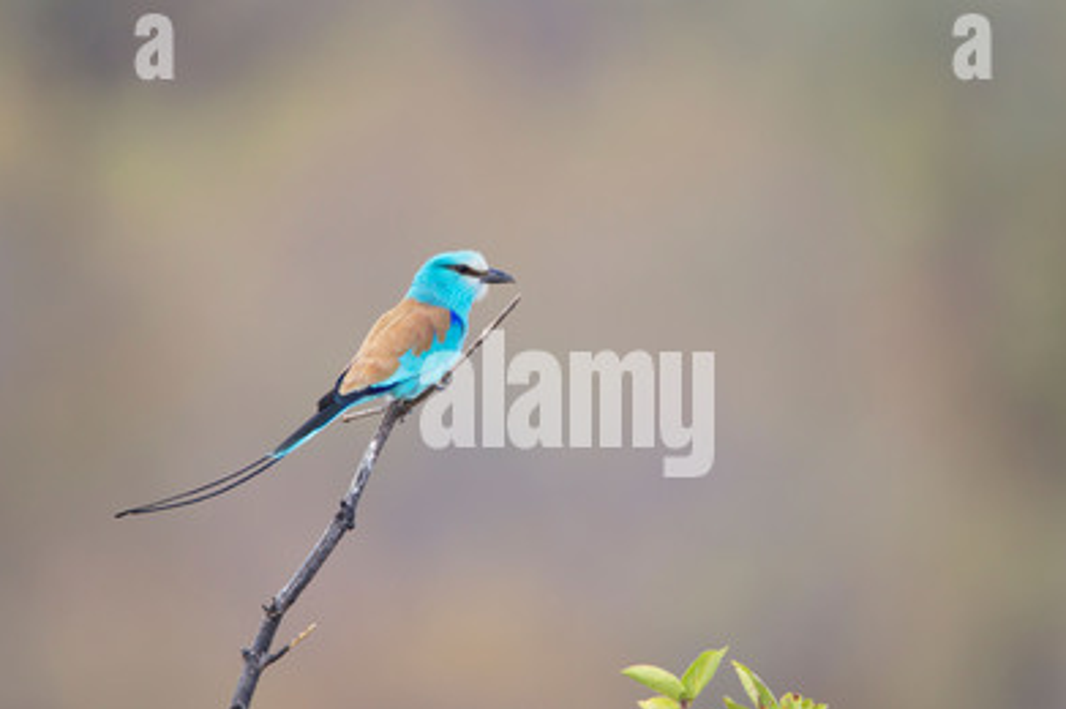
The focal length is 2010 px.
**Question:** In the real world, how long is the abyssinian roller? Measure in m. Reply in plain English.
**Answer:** In the real world, the longest dimension of the abyssinian roller is about 0.4 meters.

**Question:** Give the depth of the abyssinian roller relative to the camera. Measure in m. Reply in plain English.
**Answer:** The abyssinian roller appears at a camera distance of 1.8 meters.

